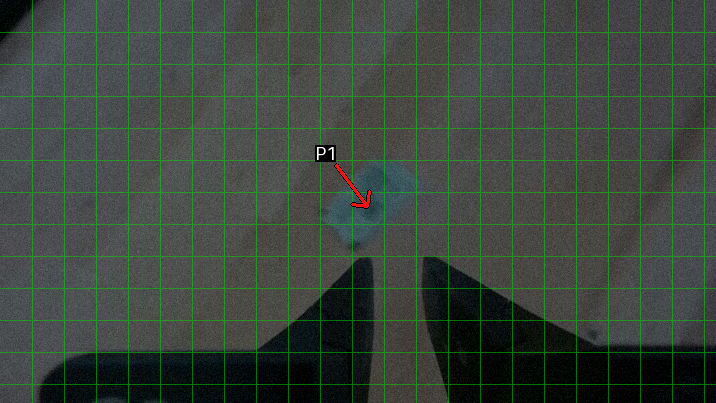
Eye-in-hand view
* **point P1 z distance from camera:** 0.226 meters
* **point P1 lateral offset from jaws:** 0.007 meters left
